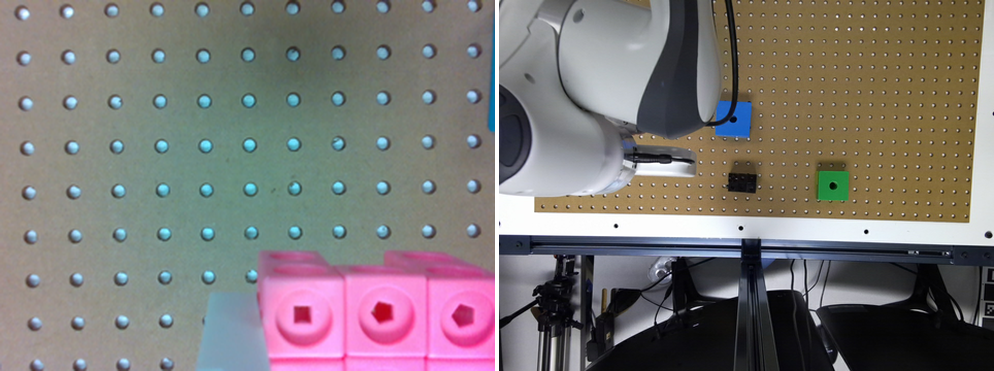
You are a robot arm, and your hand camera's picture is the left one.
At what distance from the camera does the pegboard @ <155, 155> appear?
271 mm.
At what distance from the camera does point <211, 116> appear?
269 mm.
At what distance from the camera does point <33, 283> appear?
275 mm.
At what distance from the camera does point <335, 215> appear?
272 mm.
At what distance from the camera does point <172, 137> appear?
270 mm.
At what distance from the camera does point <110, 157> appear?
271 mm.
